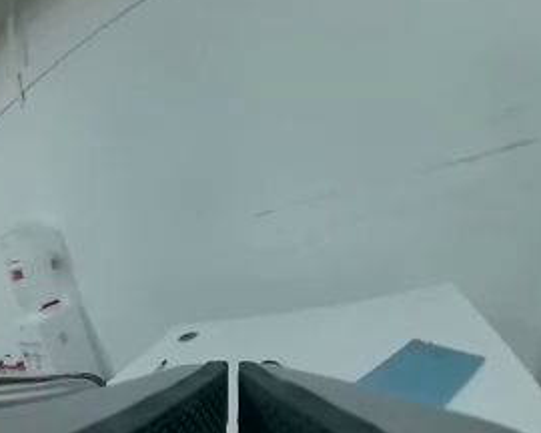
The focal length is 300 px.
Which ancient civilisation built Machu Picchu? The Inca
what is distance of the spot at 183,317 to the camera 127.4 cm
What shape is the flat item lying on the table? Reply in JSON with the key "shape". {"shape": "rectangular"}
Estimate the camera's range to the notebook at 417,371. 48.5 cm
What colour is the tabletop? The tabletop is white.
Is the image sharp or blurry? Somewhat blurry
